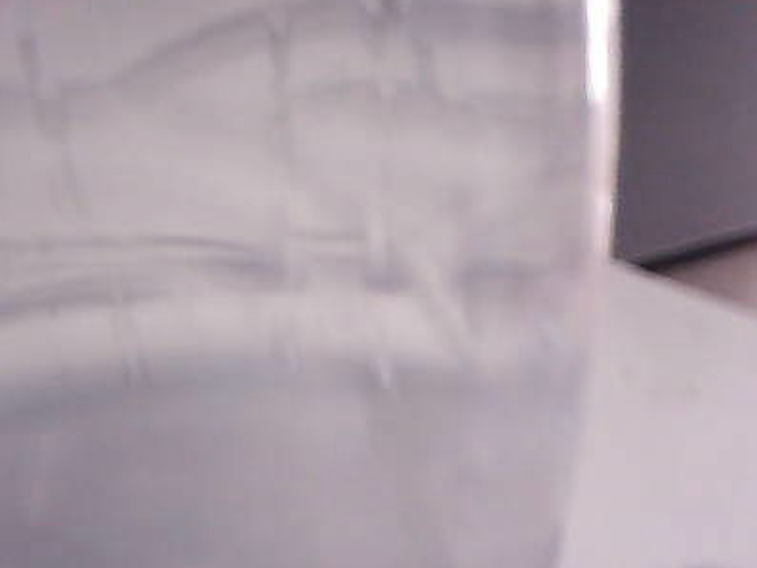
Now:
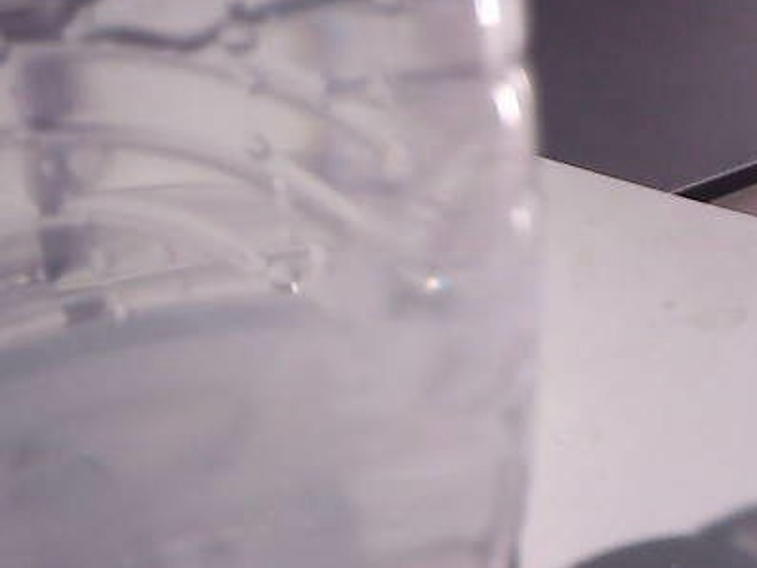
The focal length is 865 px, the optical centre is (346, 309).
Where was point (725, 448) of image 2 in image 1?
[670, 523]
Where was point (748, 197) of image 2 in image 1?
[697, 270]
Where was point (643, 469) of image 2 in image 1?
[594, 538]
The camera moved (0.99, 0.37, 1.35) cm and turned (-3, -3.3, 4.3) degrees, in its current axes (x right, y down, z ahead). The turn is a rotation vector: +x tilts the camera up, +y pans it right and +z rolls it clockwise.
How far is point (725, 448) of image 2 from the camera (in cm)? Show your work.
Same point in image 1: (670, 523)
Lens distortion: small
With the camera's turn undone = (670, 523) rotated by (3, 3.3, -4.3) degrees = (738, 453)
Shift in x = 738 - 725 = 13 px
Pixels from centre = 738 - 346 = 392 px
Depth = (focal length * move right - pixels from centre * move ahead) / shift = (865 * 0.99 - 392 * 1.35) / 13 = (856.35 - 529.2) / 13 = 327.15 / 13 = 25.2 cm
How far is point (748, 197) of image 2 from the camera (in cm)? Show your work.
Same point in image 1: (697, 270)
Lens distortion: small
With the camera's turn undone = (697, 270) rotated by (3, 3.3, -4.3) degrees = (752, 194)
Shift in x = 752 - 748 = 4 px, too small to triangulate
Estimated depth ~ 211.2 cm
